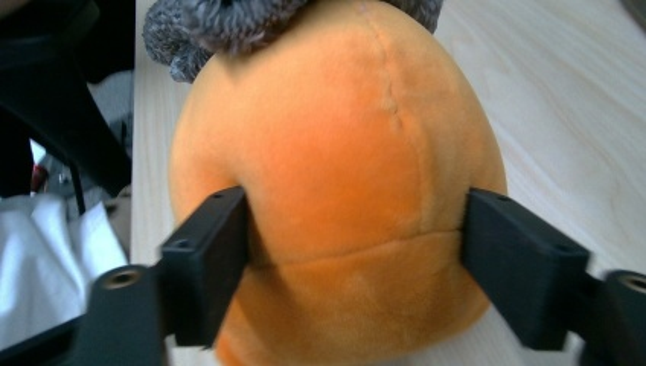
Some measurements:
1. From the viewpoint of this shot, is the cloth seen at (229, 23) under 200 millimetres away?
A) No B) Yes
B
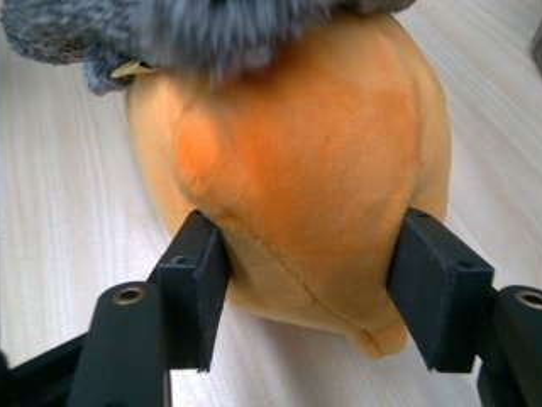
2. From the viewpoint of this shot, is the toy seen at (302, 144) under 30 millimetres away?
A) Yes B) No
B
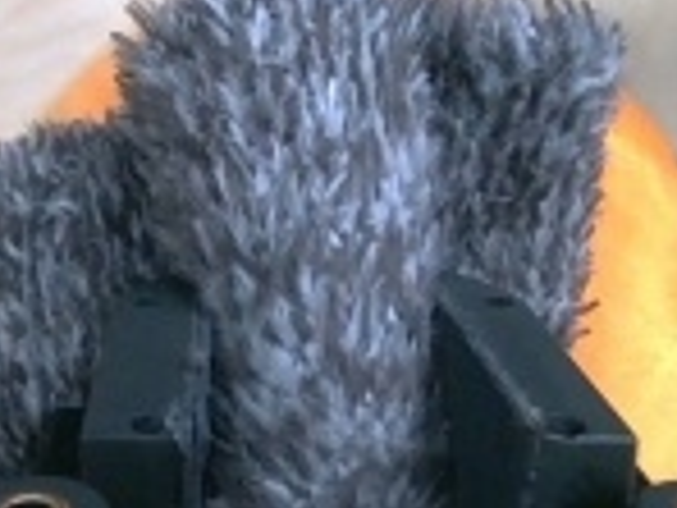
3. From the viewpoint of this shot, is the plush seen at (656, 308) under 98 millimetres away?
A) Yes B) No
B
